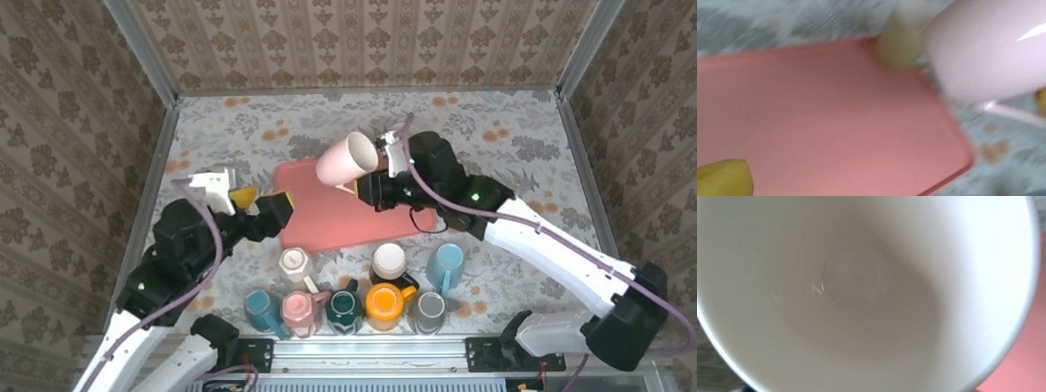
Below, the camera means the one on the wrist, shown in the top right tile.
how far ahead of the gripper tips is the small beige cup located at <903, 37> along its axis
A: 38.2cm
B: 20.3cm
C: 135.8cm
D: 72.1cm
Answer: A: 38.2cm
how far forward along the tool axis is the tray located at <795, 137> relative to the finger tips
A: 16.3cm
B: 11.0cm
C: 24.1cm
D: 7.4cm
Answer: C: 24.1cm
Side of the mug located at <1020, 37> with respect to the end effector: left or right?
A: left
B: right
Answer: B: right
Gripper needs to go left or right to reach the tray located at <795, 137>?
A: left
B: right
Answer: A: left
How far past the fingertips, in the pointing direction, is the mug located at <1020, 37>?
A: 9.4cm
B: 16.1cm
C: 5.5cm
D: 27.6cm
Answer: A: 9.4cm
